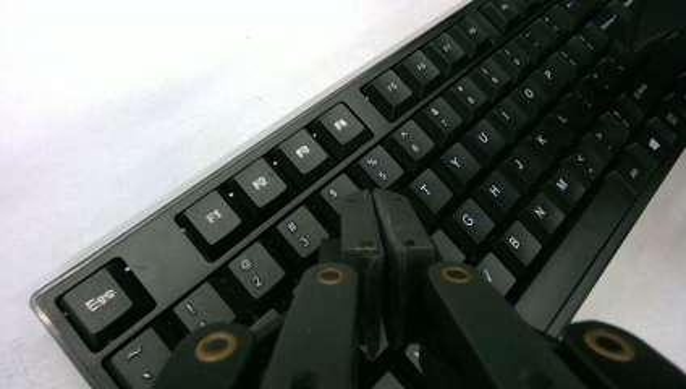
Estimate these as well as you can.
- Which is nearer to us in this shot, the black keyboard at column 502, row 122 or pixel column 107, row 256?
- pixel column 107, row 256
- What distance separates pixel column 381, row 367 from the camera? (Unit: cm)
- Roughly 10.5cm.
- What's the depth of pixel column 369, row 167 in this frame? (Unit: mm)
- Approximately 129mm.
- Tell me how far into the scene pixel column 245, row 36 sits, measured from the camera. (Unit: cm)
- Depth: 16.5cm.
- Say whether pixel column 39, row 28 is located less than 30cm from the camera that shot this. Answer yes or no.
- Yes
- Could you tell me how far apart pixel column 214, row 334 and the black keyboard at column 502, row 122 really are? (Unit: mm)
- Straight line: 141mm.
